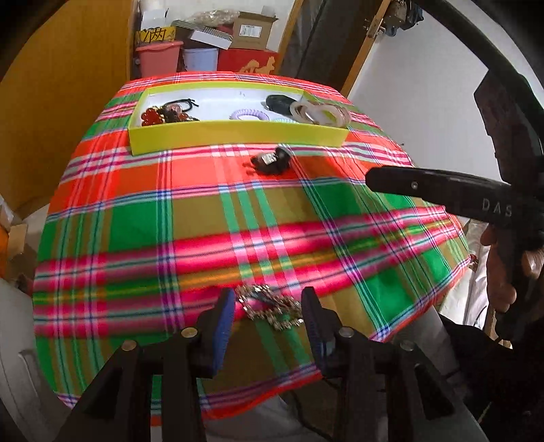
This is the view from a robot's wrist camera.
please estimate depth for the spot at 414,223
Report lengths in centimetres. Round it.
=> Approx. 23 cm
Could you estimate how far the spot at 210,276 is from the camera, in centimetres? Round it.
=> Approx. 14 cm
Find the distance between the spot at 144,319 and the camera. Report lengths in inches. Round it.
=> Approx. 4 in
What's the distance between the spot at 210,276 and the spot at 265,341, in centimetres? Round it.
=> Approx. 6 cm
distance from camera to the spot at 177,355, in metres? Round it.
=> Approx. 0.06 m
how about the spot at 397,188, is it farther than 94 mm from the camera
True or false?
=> True
